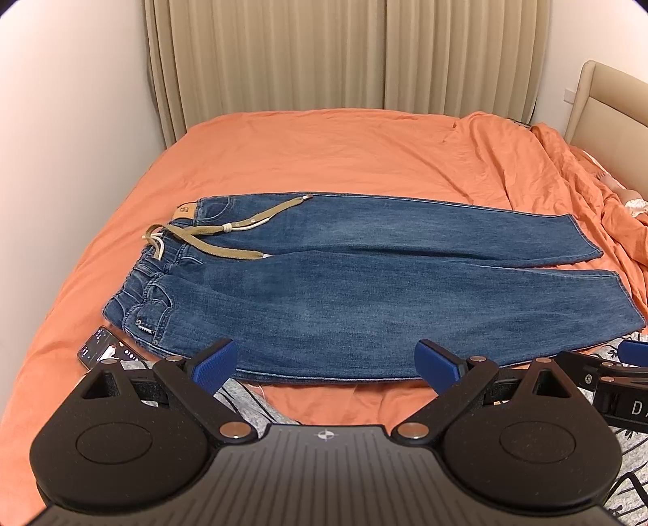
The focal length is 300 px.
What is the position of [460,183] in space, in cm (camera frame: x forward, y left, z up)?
(70.8, -34.8, 23.2)

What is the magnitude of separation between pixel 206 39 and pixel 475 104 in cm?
164.4

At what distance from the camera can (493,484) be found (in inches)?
1.56

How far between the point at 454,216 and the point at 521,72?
1.757m

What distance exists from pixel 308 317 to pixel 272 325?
49 mm

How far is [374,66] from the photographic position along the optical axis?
1.382 metres

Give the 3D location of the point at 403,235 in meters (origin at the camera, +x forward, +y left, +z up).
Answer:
(0.547, -0.141, 0.070)

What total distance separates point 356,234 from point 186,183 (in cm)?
43.2

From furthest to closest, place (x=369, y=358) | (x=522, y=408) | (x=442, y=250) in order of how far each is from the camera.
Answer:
(x=442, y=250)
(x=369, y=358)
(x=522, y=408)

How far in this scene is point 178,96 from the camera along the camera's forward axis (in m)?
1.368

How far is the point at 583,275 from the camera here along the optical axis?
44.7 centimetres

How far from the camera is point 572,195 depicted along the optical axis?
665mm

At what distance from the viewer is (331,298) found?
1.345 ft

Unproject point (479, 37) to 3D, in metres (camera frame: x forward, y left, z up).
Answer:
(1.203, -0.907, 1.404)

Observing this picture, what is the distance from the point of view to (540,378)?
77 mm

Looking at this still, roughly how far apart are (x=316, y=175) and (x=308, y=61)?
1.141 metres

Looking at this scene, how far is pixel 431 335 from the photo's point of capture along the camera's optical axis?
15.07 inches

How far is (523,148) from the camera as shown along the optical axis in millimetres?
858

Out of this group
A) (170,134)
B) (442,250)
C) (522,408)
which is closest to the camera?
(522,408)

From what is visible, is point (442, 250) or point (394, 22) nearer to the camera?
point (442, 250)

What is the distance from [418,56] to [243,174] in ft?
4.636

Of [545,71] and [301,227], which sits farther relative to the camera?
[545,71]

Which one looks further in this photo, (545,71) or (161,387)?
(545,71)
